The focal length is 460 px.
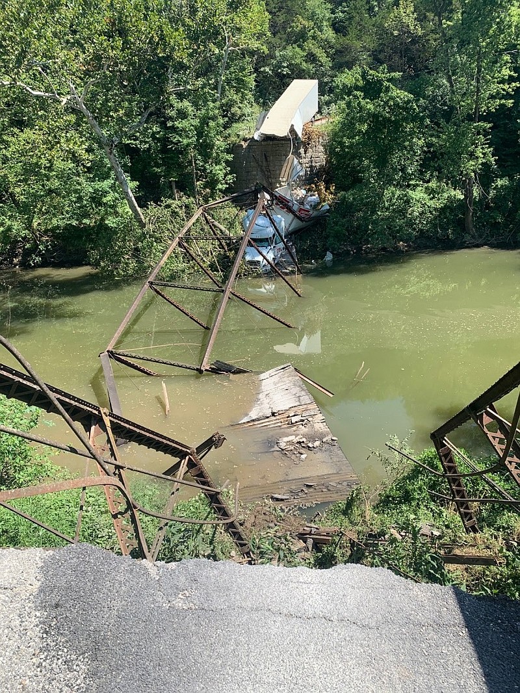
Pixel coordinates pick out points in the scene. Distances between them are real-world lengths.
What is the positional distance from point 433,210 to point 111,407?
1682 cm

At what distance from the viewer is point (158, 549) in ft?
19.6

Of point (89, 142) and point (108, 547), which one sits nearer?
point (108, 547)

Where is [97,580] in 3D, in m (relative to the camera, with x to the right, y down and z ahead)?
(-1.74, 2.51, 4.95)

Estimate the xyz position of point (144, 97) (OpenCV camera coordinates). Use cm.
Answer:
(-458, -988, 1834)

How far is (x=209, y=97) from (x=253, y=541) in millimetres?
19648

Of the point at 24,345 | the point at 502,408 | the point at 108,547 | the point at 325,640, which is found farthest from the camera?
the point at 24,345

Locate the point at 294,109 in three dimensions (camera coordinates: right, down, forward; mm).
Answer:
(1666, -11567, 22547)

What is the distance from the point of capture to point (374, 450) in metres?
9.54

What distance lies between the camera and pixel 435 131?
20234mm

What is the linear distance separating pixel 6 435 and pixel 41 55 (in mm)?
12395

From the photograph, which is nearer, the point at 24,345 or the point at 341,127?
the point at 24,345

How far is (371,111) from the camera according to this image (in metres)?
18.6

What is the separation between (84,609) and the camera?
4.66 meters

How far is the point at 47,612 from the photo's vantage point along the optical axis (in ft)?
15.3

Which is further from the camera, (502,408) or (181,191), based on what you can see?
(181,191)

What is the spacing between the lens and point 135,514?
212 inches

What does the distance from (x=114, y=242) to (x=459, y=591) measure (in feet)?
61.4

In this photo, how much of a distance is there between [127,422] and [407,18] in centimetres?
3345

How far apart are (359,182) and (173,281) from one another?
10.5 m

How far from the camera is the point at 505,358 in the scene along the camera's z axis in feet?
41.0

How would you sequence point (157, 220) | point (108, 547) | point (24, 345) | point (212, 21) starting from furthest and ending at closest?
point (157, 220) → point (212, 21) → point (24, 345) → point (108, 547)

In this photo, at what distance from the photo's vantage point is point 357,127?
64.3 ft
